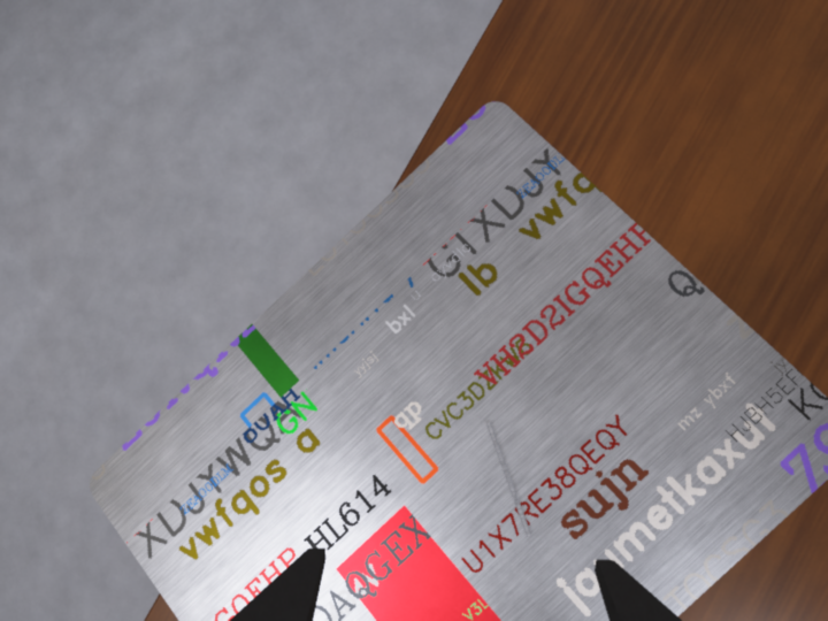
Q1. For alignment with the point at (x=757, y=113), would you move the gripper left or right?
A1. right

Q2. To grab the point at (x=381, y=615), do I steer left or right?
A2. left

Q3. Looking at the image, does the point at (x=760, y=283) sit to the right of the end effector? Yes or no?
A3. yes

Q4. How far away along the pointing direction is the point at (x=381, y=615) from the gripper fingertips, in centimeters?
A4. 18.8 centimeters

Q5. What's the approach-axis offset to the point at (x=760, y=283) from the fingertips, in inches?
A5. 10.3 inches

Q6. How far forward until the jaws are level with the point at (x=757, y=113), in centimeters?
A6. 31.8 centimeters

